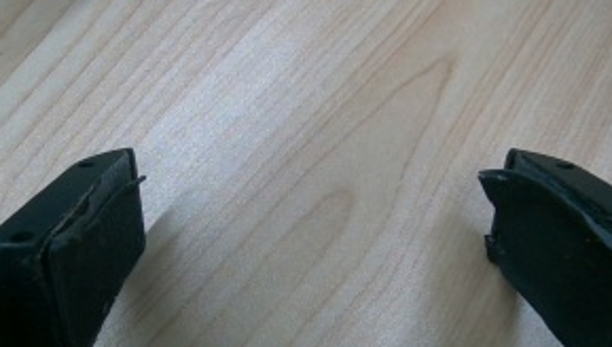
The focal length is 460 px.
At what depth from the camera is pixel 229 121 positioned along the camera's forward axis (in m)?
0.115

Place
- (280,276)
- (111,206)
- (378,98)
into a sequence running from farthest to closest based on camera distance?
(378,98)
(280,276)
(111,206)

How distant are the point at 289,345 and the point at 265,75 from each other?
0.068 meters

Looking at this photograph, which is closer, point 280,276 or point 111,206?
point 111,206

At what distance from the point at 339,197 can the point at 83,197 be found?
5.7 centimetres

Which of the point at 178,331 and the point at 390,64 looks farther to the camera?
the point at 390,64

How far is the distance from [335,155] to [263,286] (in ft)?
0.118

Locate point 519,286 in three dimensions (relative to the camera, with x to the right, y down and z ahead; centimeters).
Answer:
(4.1, 2.2, 8.9)

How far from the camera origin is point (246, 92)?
0.390 ft

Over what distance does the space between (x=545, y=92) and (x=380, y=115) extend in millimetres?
44

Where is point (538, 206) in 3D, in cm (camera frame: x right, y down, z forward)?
(3.7, 0.5, 7.5)

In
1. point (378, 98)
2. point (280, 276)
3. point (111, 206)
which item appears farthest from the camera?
point (378, 98)

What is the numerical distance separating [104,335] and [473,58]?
0.371 ft

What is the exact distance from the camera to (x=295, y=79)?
121 mm

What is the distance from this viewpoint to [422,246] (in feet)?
0.338

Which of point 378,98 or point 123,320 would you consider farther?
point 378,98

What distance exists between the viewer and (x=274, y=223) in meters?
0.104

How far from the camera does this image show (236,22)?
12.9cm

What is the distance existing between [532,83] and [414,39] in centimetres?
3.3

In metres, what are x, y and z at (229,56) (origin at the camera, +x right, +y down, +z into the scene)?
(-0.020, -0.031, 0.124)

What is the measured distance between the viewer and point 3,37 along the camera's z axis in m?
0.124

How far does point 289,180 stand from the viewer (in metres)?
0.108

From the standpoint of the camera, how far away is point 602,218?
65 millimetres
